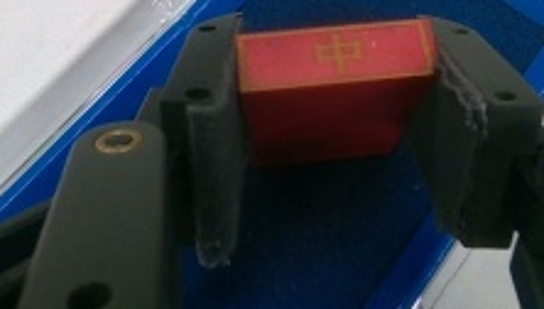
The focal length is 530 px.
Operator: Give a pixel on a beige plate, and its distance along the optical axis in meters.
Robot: not in the image
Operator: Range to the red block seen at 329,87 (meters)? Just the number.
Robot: 0.080
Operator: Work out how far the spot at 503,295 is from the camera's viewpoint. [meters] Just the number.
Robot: 0.127
